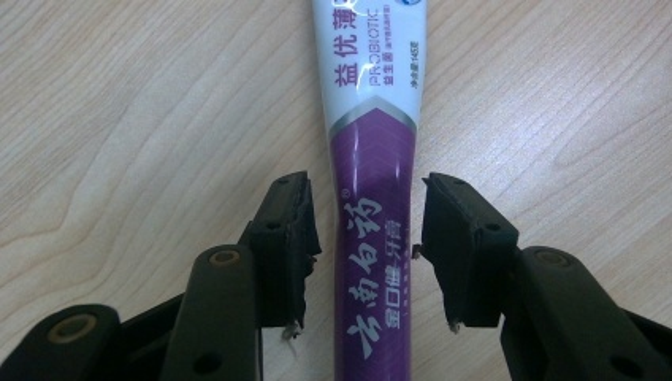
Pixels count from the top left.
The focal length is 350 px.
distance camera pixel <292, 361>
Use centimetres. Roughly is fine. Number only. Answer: 15
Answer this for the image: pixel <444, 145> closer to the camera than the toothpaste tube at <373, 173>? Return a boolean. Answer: False
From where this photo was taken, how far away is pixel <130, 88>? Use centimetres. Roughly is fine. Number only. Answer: 14
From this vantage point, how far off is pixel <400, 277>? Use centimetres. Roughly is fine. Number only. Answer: 12
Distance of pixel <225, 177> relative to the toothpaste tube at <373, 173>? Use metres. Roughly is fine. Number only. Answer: 0.06
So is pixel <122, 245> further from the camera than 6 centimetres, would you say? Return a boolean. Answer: True
